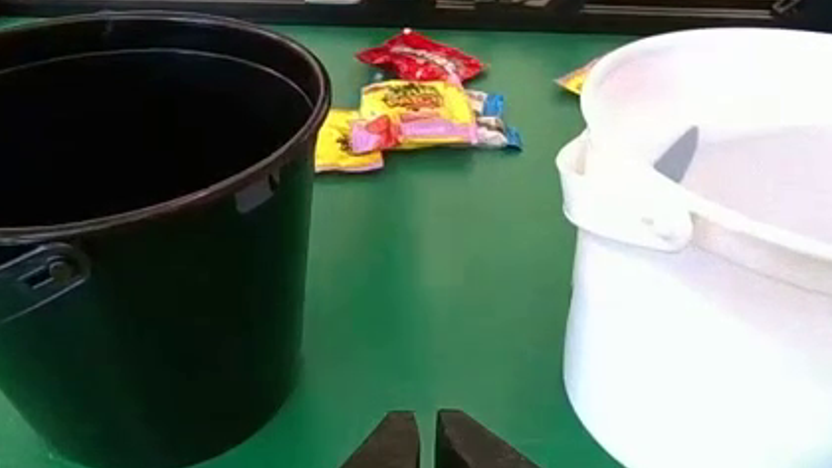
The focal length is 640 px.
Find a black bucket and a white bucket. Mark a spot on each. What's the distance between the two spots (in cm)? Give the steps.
Black bucket: pixel (90, 229), depth ≈ 14.0 cm
White bucket: pixel (785, 246), depth ≈ 14.0 cm
Offset in the image plane ≈ 15.3 cm
Depth offset = 14.0 - 14.0 = 0.0 cm
Straight-line distance = sqrt(offset in the image plane^2 + depth offset^2) = sqrt(15.3^2 + 0.0^2) = 15.3 cm
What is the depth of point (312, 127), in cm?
18.1
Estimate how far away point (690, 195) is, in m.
0.151
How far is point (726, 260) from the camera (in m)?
0.153
